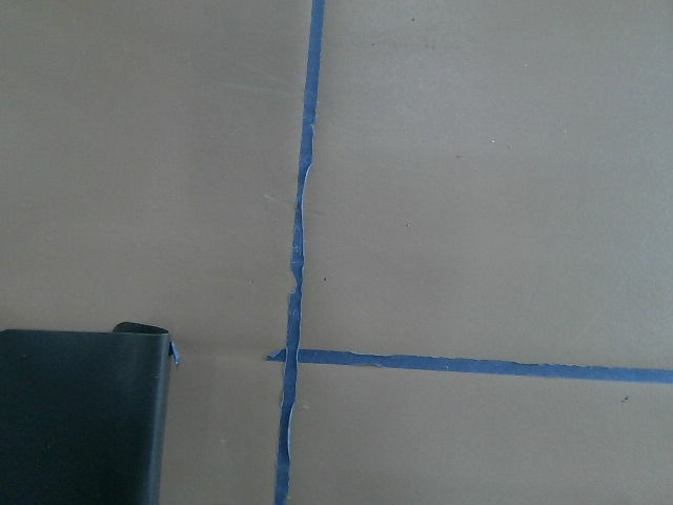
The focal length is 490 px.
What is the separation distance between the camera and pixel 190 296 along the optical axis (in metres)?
0.368

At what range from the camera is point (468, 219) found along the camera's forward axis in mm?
367

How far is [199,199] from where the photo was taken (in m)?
0.375

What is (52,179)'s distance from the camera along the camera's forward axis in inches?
14.95

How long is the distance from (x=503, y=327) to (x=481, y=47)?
0.217m

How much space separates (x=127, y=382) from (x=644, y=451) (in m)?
0.375

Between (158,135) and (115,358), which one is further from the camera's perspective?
(158,135)

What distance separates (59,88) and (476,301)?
36.7 cm

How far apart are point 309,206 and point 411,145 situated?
0.091 metres

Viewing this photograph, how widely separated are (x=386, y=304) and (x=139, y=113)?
244 millimetres

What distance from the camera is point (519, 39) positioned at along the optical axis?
0.380 m

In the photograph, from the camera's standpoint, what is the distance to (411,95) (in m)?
0.378

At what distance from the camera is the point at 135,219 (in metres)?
0.375

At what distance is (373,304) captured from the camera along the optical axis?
36.3 centimetres

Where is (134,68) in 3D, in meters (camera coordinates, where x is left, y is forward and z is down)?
(0.162, 0.387, -0.145)

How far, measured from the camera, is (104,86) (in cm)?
38.6

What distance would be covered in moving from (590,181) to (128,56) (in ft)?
1.224

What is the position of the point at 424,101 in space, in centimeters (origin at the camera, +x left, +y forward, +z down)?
(-6.7, 37.7, -11.6)

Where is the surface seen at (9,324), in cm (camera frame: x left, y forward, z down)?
(25.0, 37.0, 5.6)

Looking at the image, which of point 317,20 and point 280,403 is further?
point 317,20
